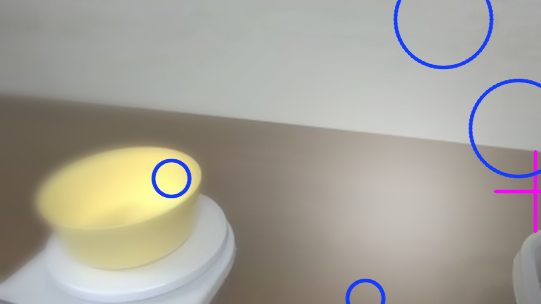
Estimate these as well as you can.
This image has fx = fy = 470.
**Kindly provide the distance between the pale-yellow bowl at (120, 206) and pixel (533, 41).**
46.5 cm.

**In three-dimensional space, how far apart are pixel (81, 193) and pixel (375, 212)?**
27.0 cm.

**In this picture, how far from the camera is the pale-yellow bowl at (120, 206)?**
40.1 cm.

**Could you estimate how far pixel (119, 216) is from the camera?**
39.5 cm.

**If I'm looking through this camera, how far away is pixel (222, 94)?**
69.1 cm.

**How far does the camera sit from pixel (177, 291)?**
33.1 cm.

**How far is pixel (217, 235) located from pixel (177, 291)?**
5.8 cm.

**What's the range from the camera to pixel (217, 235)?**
37.2 cm.

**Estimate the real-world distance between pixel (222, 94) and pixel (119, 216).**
33.2 cm.

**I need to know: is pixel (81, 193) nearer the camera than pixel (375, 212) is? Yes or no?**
Yes.

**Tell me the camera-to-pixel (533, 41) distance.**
51.8 cm.

